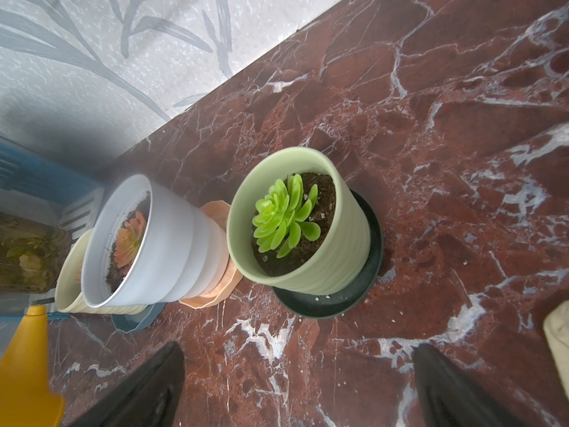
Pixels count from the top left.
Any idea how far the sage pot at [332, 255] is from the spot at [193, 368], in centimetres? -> 25.0
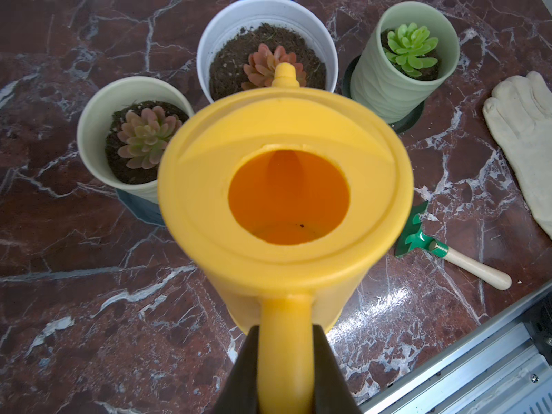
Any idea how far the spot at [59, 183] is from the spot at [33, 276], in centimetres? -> 10.7
